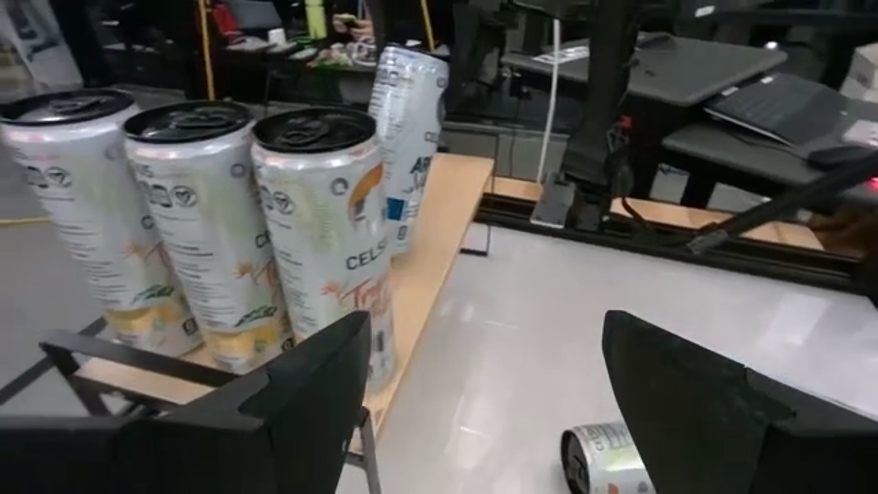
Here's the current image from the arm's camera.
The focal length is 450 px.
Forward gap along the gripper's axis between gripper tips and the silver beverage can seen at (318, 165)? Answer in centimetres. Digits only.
8.3
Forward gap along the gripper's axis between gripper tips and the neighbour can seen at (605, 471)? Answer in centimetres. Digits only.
15.6
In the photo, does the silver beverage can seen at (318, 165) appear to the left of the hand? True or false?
true
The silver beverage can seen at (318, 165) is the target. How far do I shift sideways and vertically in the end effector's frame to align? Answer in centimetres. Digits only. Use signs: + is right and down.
[-6.1, -2.7]
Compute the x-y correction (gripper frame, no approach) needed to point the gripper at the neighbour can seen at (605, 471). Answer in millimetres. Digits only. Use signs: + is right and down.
[110, 210]
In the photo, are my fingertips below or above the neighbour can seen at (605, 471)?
above
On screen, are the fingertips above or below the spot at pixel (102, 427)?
above
